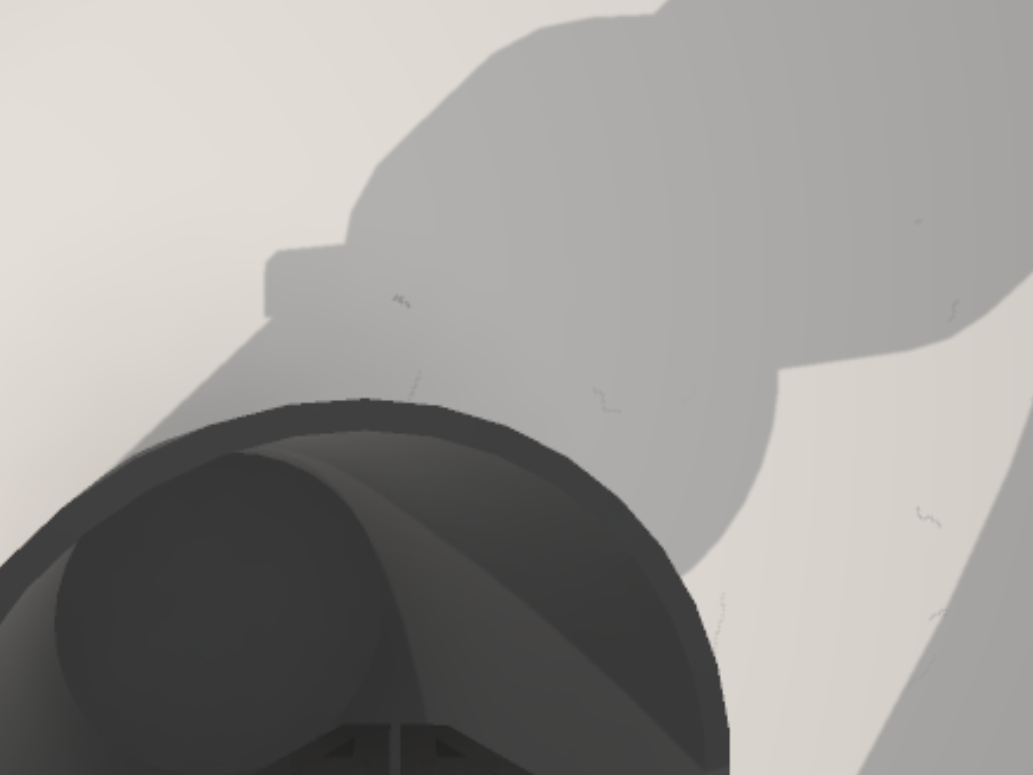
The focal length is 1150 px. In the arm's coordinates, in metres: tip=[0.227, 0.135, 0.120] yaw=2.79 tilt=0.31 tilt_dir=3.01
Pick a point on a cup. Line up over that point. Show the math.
Cup: pixel (299, 645)
Where the gripper would land: (266, 579)
Gap right in the picture ≈ 0.005 m
Gap up in the picture ≈ -0.012 m
Picture right, in the arm's axes = (cos(yaw), sin(yaw)) = (cos(2.79), sin(2.79)) = (-0.939, 0.344)
Picture up, in the arm's axes = (-sin(yaw), cos(yaw)) = (-0.344, -0.939)
Move = gap right × picture right + gap up × picture up = 0.005 × (-0.939, 0.344) + (-0.012) × (-0.344, -0.939) = (-0.001, 0.013) m
Target = tip + move = (0.227, 0.135) + (-0.001, 0.013) = (0.226, 0.148) m
Length of the move = √((-0.001)² + 0.013²) = 0.013 m
Lined up to begin with (within 0.02 m)? 0.013 < 0.02, so yes
